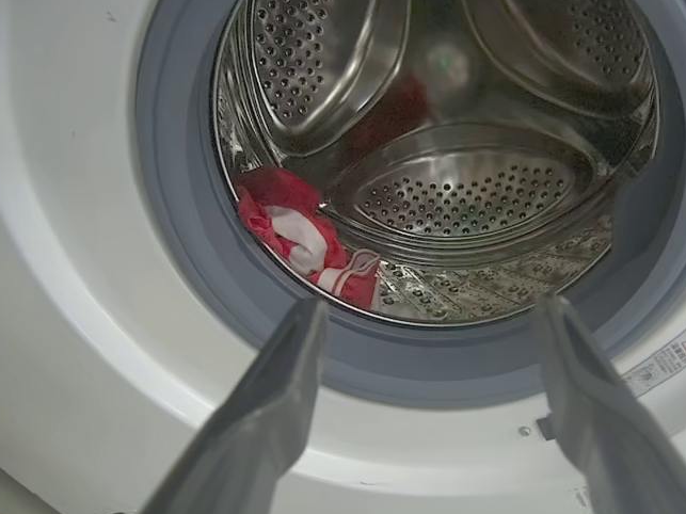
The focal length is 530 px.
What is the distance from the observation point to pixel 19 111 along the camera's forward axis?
0.337 m

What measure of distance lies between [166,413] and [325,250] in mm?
181

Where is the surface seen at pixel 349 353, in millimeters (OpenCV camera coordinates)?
(5, 74, 402)

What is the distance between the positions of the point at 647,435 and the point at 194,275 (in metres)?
0.337

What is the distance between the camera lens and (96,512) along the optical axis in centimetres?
51.0

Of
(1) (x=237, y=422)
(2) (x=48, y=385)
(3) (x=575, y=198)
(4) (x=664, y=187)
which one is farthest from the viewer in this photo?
(3) (x=575, y=198)

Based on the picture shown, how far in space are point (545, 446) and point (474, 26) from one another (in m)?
0.467

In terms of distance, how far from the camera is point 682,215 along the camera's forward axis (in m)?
0.278

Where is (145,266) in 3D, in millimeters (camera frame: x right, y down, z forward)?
(-129, 7, 380)

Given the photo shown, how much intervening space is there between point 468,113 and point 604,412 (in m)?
0.633

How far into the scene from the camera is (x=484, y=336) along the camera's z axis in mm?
419

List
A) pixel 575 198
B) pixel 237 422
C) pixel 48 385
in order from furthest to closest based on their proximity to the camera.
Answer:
pixel 575 198 → pixel 48 385 → pixel 237 422

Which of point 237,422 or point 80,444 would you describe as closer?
point 237,422

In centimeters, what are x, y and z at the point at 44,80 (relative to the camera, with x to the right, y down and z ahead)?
(-16.3, -9.7, 32.6)

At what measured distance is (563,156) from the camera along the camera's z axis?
0.667 metres

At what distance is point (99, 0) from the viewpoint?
0.298m

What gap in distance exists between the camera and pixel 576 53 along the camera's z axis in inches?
23.46

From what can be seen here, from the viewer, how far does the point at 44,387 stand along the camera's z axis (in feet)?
1.411

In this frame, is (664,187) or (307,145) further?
(307,145)

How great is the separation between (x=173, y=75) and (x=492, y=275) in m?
0.512

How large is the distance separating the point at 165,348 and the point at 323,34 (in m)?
0.425

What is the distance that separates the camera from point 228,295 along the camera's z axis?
377 millimetres

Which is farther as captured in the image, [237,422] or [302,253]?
[302,253]
